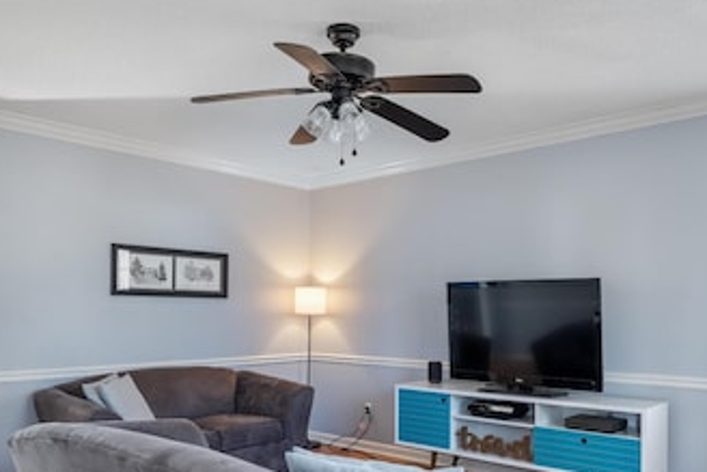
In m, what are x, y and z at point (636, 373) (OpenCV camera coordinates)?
(1.80, 0.88, 4.03)

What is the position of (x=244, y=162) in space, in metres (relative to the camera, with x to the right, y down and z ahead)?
(-0.89, -0.58, 5.58)

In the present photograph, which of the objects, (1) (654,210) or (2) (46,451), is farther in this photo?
(1) (654,210)

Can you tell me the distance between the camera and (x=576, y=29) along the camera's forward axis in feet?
9.78

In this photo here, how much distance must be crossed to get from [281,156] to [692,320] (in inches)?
126

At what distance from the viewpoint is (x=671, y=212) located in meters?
3.99

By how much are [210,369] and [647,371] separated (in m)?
3.13

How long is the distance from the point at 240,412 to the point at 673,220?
3316mm

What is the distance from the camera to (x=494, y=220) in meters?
4.86

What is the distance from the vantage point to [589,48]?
3.19 meters

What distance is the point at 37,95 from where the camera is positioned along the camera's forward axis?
4046 millimetres

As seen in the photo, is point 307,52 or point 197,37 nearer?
point 307,52

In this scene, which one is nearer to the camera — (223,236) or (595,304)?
(595,304)

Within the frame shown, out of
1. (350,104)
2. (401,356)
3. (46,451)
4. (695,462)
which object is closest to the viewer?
(46,451)

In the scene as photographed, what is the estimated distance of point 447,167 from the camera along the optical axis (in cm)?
521

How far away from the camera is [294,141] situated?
11.6 feet

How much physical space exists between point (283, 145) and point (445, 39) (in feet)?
7.02

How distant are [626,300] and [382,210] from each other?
2.22 m

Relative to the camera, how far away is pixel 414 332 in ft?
17.4

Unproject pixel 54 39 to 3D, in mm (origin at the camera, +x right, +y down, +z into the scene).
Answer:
(-1369, -886, 3219)

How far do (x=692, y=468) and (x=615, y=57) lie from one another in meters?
2.44

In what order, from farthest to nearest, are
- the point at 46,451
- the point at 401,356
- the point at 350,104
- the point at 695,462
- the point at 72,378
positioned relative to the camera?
1. the point at 401,356
2. the point at 72,378
3. the point at 695,462
4. the point at 350,104
5. the point at 46,451

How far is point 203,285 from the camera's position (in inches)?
212
